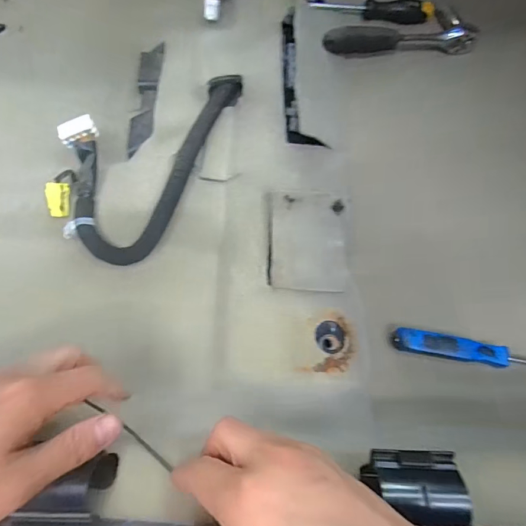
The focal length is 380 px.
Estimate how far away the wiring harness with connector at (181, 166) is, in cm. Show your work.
Edges: (60, 138), (243, 81)
Physical span ≈ 22.0 cm
Span in the image = √((243 − 60)² + (138 − 81)²) = 192 px
Depth = focal length × physical span / span in the image = 380 × 22.0 / 192 = 43.5 cm
